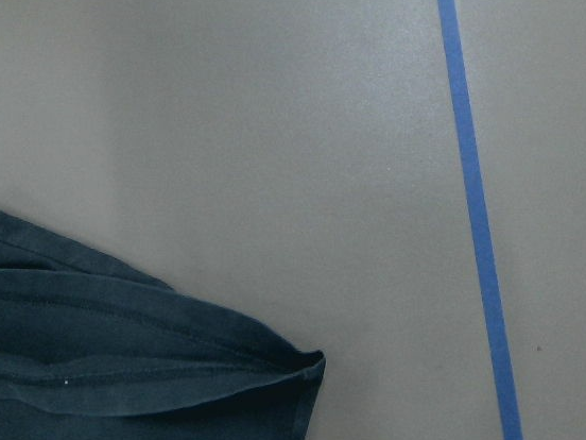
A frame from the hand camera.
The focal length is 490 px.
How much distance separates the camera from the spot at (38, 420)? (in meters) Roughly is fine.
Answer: 0.29 m.
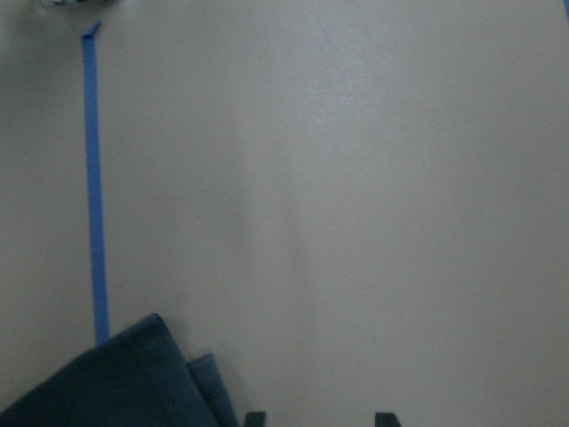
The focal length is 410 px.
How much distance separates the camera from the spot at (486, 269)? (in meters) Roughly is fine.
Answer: 0.31 m.
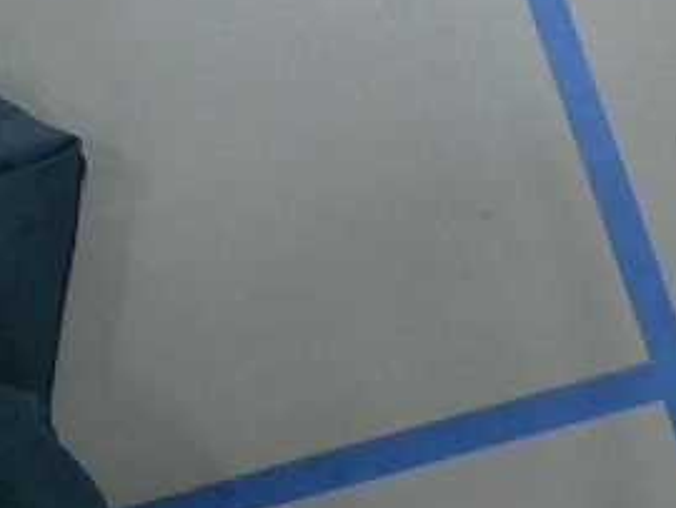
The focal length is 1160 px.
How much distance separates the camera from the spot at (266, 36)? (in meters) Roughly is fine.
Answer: 0.32 m.
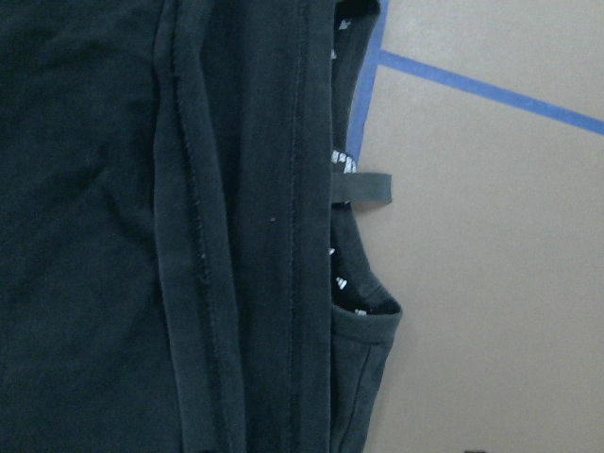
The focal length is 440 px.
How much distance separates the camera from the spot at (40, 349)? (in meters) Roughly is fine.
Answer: 0.20 m.
